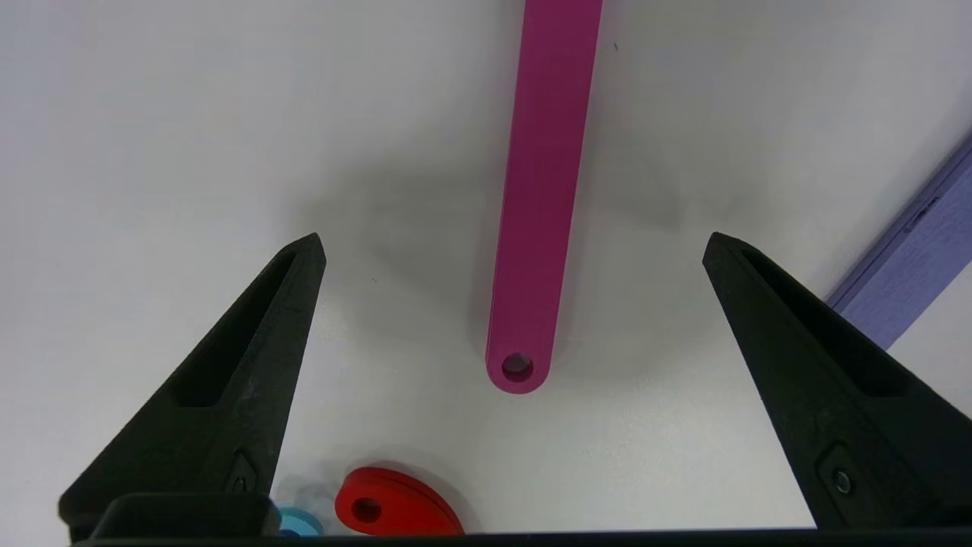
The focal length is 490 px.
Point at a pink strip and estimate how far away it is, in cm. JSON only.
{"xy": [558, 44], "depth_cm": 11.5}
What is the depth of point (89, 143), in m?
0.136
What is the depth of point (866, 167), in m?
0.130
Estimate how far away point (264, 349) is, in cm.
8.5
